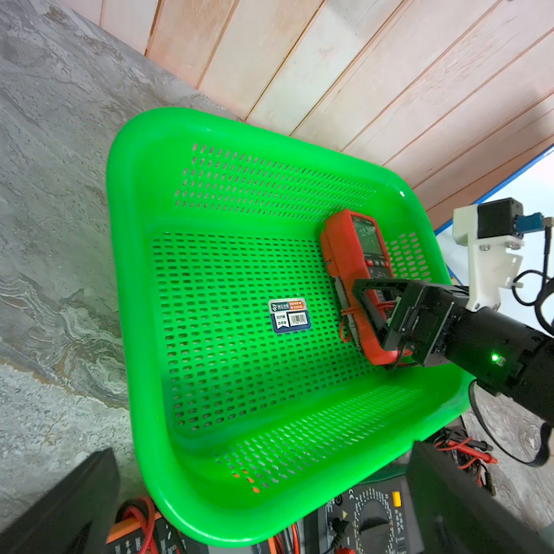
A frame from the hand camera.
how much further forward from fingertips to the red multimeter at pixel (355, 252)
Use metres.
0.263
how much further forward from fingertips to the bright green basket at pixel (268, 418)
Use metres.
0.143
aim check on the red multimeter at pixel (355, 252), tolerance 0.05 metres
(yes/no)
no
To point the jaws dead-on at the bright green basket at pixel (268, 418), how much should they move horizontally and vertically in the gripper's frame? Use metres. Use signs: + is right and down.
(0.005, 0.148)
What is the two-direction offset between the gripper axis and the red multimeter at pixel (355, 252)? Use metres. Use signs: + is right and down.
(0.103, 0.041)
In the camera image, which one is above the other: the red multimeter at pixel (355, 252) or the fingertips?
the red multimeter at pixel (355, 252)
